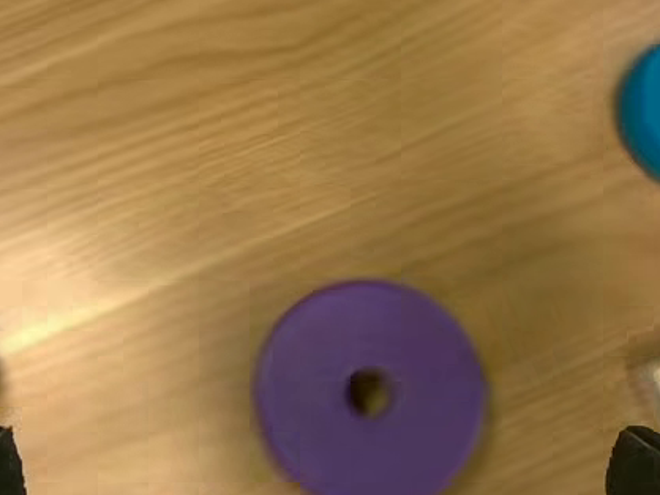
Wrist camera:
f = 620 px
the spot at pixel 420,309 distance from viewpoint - 21 centimetres
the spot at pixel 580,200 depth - 24 centimetres
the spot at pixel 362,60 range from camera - 25 centimetres
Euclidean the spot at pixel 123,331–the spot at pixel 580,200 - 18 centimetres
